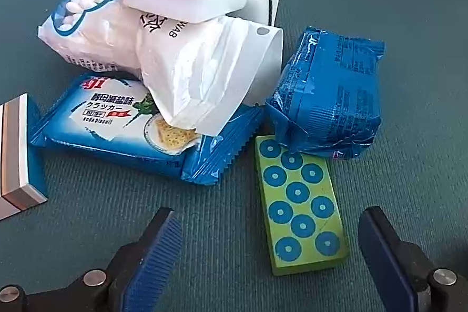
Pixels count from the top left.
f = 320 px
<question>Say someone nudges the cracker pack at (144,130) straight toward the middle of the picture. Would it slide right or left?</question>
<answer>Right</answer>
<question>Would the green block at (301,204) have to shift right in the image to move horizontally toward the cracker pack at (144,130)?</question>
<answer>No</answer>
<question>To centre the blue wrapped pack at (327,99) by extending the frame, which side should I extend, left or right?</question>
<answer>Right</answer>
